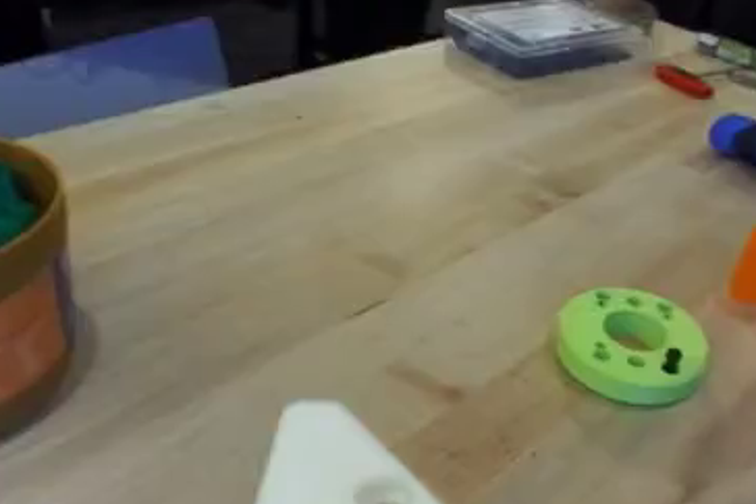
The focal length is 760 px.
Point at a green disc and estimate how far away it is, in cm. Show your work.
Position in the image: (632, 341)
Edges: (557, 346), (707, 346)
Span in the image = 707 − 557 = 150 px
Physical span ≈ 8.7 cm
Depth = focal length × physical span / span in the image = 760 × 8.7 / 150 = 44.1 cm
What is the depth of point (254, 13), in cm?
328.7
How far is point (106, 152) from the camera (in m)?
0.561
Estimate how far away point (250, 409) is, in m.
0.379
